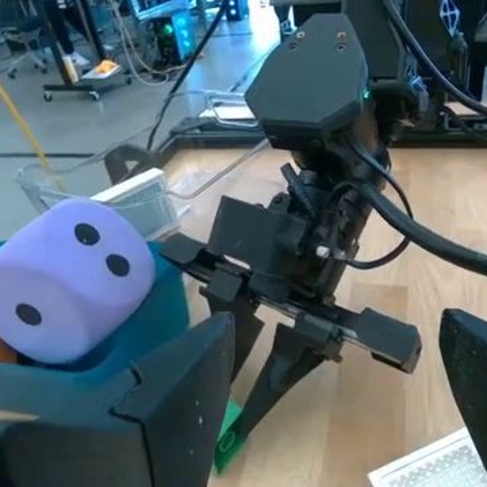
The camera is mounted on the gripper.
Grasp planning: width of the purple die? Roughly is fine.
4 inches
Let me know the depth of the purple die.
[A] 18 inches
[B] 32 inches
[C] 10 inches
[C]
